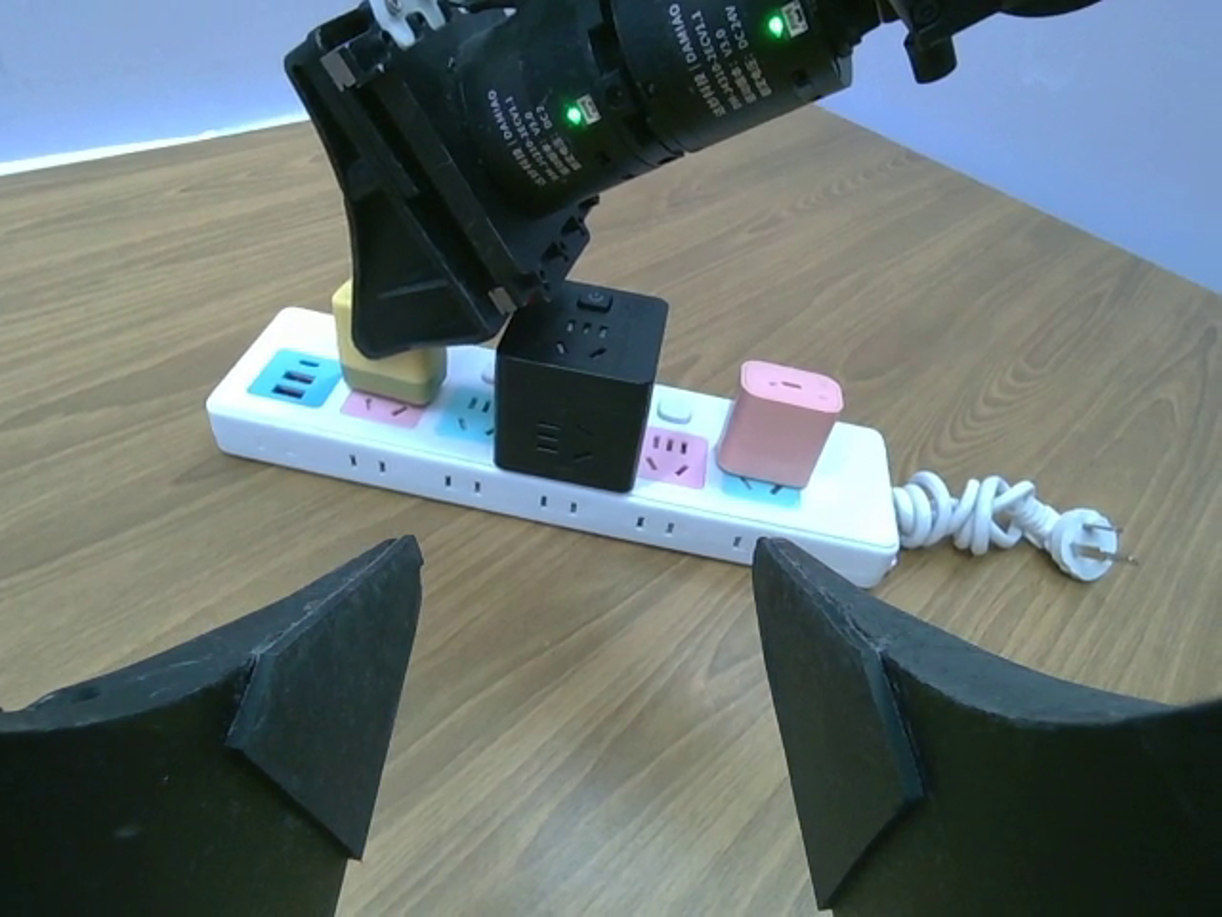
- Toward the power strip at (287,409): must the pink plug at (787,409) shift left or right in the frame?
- Left.
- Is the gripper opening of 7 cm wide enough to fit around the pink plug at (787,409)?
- Yes.
